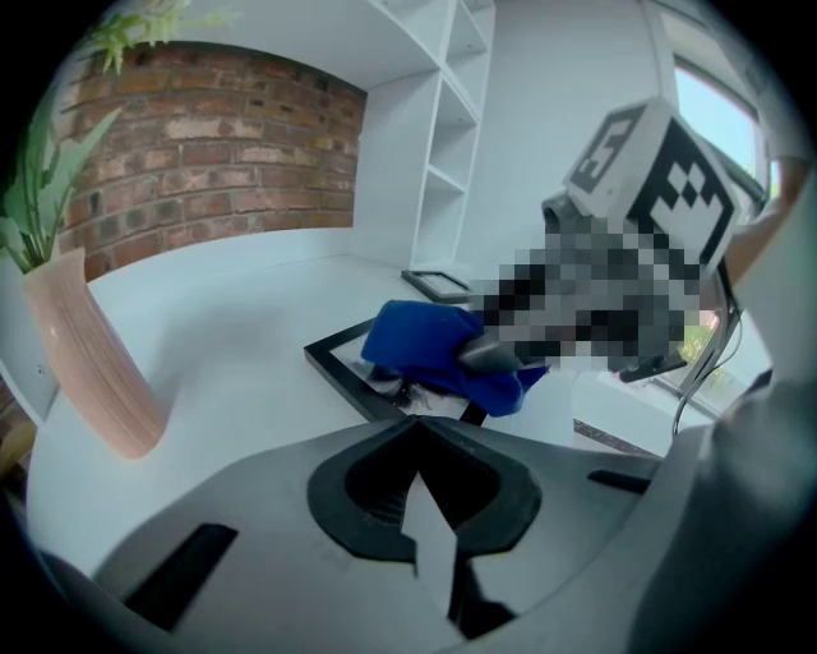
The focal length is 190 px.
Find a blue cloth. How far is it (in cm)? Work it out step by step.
Position in the image: (415, 339)
Edge pixels: (442, 388), (474, 314)
Apparent span = √((474 - 442)² + (388 - 314)²) = 81 px
Actual span ≈ 6.5 cm
Distance = focal length × actual span / apparent span = 190 × 6.5 / 81 = 15.2 cm
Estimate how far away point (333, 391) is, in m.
0.14
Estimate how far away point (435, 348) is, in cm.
14.3
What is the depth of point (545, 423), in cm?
14.2
